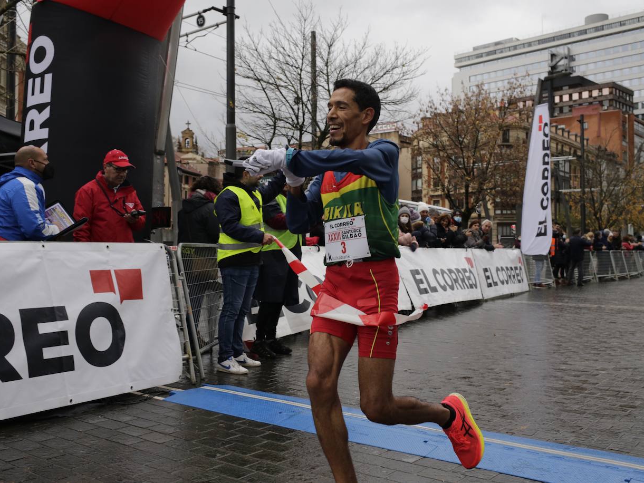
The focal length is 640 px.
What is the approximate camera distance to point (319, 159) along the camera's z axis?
2.86 metres

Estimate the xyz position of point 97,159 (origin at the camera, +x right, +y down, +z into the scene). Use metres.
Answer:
(-2.32, -0.85, 6.55)

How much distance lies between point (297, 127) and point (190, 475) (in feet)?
76.5

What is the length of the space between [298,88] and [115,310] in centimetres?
2176

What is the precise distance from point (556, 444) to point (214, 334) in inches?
167

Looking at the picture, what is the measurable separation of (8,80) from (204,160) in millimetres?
26412

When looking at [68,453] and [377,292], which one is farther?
[68,453]

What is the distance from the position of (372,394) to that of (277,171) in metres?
1.30

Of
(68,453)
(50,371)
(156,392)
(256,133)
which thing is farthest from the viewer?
(256,133)

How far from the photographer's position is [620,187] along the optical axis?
161 ft

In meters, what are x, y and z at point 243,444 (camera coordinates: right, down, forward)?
(-0.52, 1.33, 4.18)

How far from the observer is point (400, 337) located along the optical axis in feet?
29.9

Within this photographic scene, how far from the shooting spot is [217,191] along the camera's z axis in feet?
25.3

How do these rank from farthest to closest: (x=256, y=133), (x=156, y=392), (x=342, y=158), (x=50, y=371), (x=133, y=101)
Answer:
(x=256, y=133) > (x=133, y=101) > (x=156, y=392) > (x=50, y=371) > (x=342, y=158)

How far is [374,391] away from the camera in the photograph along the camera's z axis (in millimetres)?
2984

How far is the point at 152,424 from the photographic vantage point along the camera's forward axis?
15.3ft

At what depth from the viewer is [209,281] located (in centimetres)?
713

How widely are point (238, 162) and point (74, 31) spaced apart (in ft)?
14.0

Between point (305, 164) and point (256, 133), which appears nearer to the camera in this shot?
point (305, 164)

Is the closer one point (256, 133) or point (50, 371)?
point (50, 371)

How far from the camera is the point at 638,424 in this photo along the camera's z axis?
468 cm

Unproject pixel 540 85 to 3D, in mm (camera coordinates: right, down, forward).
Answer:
(6912, -4924, 20280)

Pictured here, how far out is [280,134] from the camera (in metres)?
26.6
